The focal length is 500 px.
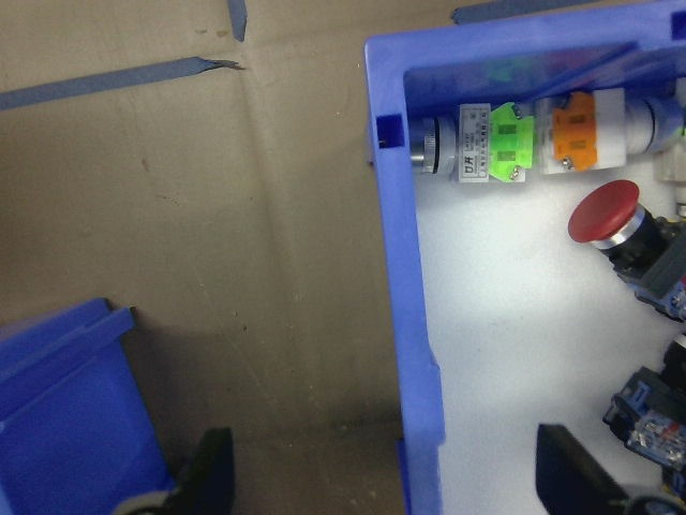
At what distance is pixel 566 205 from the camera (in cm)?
26.2

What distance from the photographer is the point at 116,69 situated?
0.277 metres

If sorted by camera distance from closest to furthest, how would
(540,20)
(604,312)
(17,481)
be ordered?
(540,20)
(17,481)
(604,312)

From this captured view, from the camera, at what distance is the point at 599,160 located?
232 mm

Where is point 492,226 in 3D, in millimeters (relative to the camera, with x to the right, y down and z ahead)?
(78, -16, 266)

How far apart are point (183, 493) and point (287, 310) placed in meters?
0.188

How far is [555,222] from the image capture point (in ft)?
0.867

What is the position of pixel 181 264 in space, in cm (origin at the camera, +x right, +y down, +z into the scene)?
(-9.9, 0.5, 29.5)

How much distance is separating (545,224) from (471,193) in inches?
1.70

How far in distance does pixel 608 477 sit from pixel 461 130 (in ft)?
0.536

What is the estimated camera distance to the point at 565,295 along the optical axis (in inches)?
10.65

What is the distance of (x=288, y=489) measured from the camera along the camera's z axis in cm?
31.0

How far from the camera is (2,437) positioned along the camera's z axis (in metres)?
0.193

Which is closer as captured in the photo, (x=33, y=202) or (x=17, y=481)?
(x=17, y=481)

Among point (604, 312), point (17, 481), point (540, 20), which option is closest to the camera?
point (540, 20)

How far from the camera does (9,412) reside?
19.7 centimetres

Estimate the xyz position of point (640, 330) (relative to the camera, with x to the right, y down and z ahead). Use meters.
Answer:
(0.160, 0.041, 0.270)

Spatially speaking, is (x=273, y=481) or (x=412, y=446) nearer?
(x=412, y=446)

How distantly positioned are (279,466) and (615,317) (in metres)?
0.216

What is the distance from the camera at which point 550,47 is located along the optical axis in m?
0.142

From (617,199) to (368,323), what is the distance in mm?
148

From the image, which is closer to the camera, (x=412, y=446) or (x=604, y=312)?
(x=412, y=446)

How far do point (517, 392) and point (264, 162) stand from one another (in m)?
0.194
